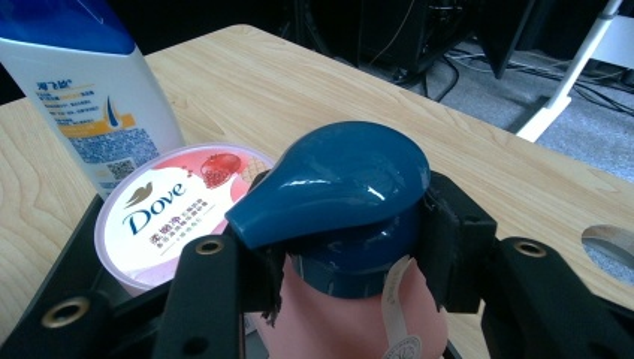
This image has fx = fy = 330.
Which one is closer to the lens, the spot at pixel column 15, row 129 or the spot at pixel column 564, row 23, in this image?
the spot at pixel column 15, row 129
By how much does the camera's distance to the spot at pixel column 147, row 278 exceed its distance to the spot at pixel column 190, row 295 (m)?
around 0.081 m
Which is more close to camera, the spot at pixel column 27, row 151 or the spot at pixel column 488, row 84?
the spot at pixel column 27, row 151
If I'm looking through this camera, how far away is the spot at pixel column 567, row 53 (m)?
around 1.621 m
